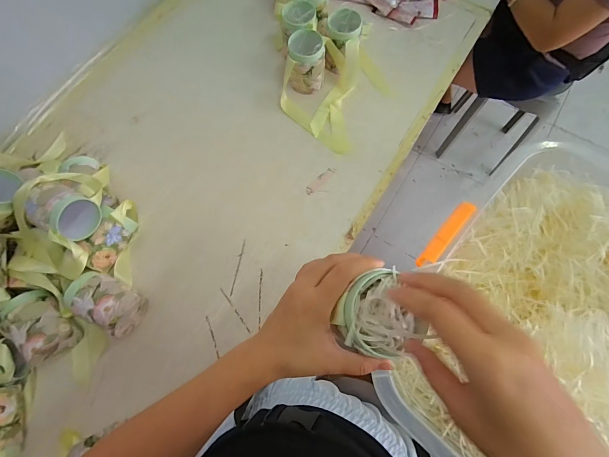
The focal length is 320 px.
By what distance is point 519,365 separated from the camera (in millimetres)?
166

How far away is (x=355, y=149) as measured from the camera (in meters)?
0.633

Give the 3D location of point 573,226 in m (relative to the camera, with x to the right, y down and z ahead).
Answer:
(0.394, -0.003, 0.470)

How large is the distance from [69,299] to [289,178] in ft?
1.339

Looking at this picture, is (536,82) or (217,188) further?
(536,82)

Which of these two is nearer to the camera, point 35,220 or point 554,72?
point 35,220

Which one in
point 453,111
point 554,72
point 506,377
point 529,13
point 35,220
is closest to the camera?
point 506,377

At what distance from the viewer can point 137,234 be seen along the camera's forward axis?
580mm

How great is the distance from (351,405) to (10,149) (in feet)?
2.606

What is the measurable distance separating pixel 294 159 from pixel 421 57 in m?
0.370

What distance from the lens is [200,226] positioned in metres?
0.580

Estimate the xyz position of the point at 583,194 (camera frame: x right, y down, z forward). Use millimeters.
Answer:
(423, -52, 486)

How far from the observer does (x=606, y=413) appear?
34.5 centimetres

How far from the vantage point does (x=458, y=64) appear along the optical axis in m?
0.700

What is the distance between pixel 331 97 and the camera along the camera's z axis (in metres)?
0.660

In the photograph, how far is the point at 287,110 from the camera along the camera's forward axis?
2.154 ft

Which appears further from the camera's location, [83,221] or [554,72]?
[554,72]

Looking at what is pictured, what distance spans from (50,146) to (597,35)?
1.294 m

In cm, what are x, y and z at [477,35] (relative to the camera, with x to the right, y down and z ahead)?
(39.3, -44.1, 73.2)

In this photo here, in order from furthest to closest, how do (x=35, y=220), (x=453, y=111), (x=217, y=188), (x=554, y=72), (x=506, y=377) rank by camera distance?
(x=453, y=111) > (x=554, y=72) > (x=217, y=188) > (x=35, y=220) > (x=506, y=377)

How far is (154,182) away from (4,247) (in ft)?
0.790

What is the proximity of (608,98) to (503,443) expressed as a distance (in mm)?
1935

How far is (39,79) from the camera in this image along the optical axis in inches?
27.11
